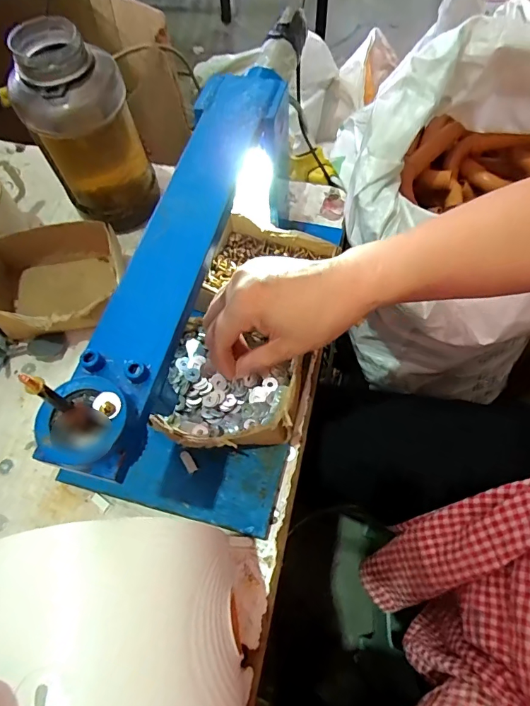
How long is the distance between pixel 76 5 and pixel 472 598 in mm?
1382

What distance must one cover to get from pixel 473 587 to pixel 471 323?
0.275 meters

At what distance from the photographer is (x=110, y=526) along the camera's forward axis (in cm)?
22.2

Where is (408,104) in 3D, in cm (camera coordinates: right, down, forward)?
(15.9, -27.4, 47.7)

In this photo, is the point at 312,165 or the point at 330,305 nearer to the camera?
the point at 330,305

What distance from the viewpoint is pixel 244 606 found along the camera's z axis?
1.129 feet

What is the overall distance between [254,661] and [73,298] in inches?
14.97

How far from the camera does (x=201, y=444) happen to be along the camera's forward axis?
353mm

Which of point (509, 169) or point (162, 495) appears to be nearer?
point (162, 495)

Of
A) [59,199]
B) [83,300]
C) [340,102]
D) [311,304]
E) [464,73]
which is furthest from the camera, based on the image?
[340,102]

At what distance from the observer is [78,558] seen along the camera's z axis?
0.694ft

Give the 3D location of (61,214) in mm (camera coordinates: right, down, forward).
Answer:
(-259, -176, 555)

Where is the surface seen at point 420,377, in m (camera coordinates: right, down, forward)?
(0.233, 0.037, 0.632)

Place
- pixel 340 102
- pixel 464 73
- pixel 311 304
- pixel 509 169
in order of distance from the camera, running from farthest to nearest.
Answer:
pixel 340 102 > pixel 509 169 > pixel 464 73 > pixel 311 304

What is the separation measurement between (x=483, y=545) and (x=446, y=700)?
0.461ft

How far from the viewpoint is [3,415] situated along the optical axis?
1.432 feet

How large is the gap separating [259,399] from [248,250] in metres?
0.174

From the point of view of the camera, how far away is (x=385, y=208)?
46.6 centimetres

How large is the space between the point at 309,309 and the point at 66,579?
0.220m

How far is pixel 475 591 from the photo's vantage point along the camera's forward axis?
1.361ft

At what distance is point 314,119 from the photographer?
1076 millimetres

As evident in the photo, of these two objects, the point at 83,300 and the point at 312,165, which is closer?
the point at 83,300

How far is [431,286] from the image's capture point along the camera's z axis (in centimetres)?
32.6
